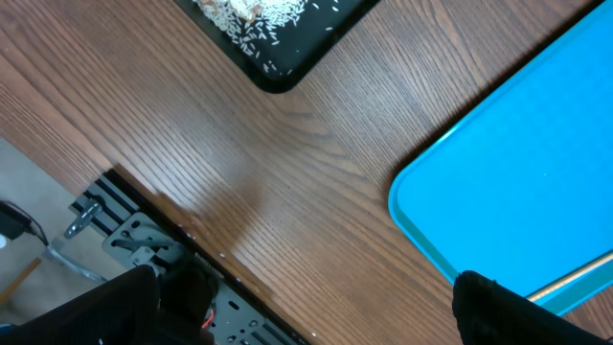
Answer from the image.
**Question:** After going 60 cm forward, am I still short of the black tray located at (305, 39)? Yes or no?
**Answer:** No

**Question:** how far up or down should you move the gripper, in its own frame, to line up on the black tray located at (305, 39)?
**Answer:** 5.6 cm up

